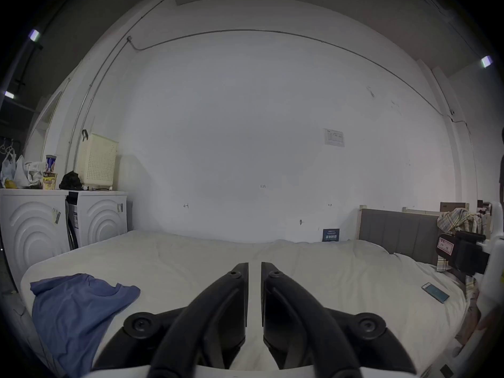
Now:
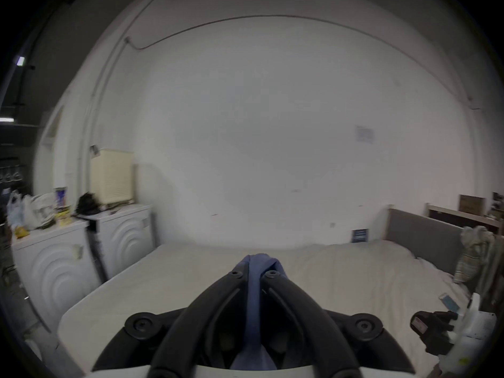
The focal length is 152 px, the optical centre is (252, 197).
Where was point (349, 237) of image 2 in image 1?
[320, 236]
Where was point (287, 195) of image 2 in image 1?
[255, 190]
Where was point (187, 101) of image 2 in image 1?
[174, 100]
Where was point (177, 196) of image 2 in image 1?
[153, 186]
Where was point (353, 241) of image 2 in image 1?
[324, 240]
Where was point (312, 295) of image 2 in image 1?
hidden
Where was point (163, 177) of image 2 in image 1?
[144, 167]
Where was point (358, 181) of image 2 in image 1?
[328, 180]
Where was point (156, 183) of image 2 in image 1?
[136, 173]
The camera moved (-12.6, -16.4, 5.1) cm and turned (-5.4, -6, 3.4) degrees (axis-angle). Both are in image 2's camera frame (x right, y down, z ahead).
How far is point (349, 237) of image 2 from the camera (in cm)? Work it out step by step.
Same point in image 1: (320, 236)
Lens distortion: too large to triangulate
Depth by eye ≈ 113.8 cm
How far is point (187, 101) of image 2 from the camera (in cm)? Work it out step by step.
Same point in image 1: (174, 100)
Lens distortion: too large to triangulate
Depth by eye ≈ 118.7 cm
